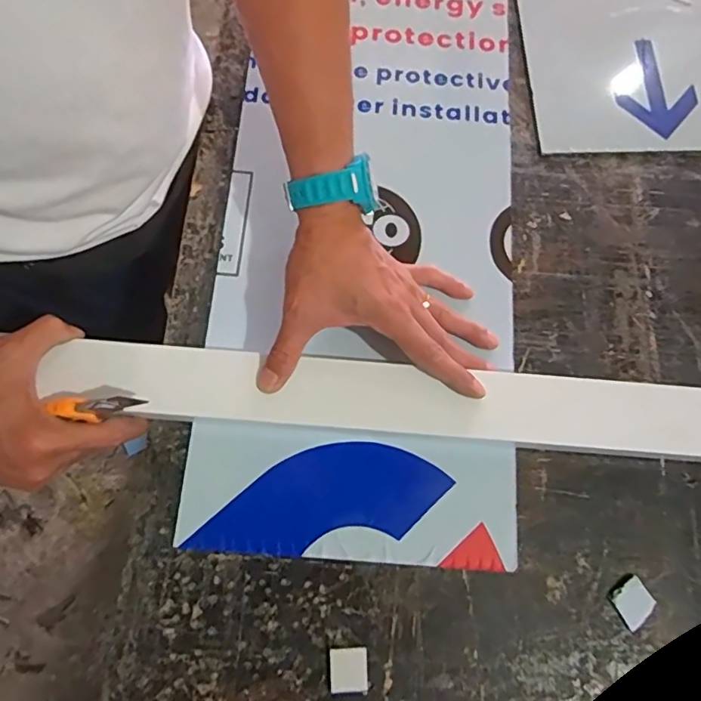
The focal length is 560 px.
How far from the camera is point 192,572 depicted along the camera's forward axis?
1.303ft

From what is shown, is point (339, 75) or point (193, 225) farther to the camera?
point (193, 225)

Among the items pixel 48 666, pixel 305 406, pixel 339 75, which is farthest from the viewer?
pixel 48 666

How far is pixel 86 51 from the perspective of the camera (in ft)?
0.87

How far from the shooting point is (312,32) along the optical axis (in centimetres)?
34.1

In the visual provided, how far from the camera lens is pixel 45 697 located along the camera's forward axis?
1.08 meters

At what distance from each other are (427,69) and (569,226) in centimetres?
20.2

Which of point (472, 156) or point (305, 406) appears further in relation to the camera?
point (472, 156)

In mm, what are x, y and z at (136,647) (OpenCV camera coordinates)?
(-146, 203, 382)

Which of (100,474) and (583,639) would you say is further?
(100,474)

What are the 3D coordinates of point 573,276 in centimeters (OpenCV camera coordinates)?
(18.9, -6.2, 47.4)

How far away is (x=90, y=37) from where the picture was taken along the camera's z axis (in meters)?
0.26

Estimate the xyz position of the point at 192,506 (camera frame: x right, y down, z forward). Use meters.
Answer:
(-0.115, 0.113, 0.406)

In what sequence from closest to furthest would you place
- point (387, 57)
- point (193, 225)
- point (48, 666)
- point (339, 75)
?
1. point (339, 75)
2. point (193, 225)
3. point (387, 57)
4. point (48, 666)

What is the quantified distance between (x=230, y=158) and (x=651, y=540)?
0.46 meters

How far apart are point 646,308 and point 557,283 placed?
7.6 centimetres

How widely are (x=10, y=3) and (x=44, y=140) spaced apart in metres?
0.08

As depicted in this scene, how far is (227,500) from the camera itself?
1.345 feet

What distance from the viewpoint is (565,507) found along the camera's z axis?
0.42m

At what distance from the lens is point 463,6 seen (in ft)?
1.82

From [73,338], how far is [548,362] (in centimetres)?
36.6

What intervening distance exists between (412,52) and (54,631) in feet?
4.00

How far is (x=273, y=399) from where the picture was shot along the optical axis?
0.41m
